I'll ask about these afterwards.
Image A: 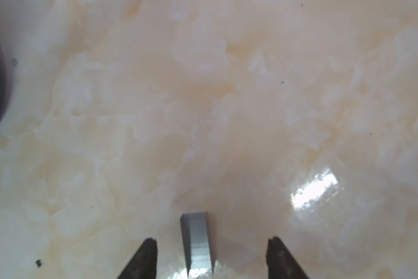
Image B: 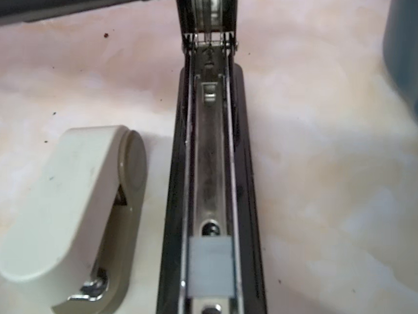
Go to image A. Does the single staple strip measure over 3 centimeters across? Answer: No
